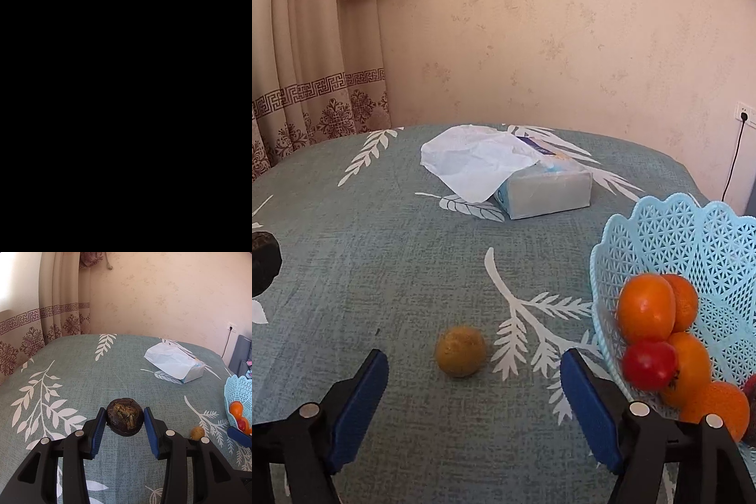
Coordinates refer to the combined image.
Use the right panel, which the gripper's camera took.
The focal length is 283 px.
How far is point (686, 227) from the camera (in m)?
0.176
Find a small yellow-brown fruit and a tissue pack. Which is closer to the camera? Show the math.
Small yellow-brown fruit: at (462, 351), depth ≈ 14.4 cm
Tissue pack: at (543, 190), depth ≈ 23.9 cm
Comparison: 14.4 < 23.9
Closer to the camera: small yellow-brown fruit
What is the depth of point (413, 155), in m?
0.366
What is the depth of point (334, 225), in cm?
26.6
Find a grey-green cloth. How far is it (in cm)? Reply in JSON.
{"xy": [383, 236], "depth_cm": 24.4}
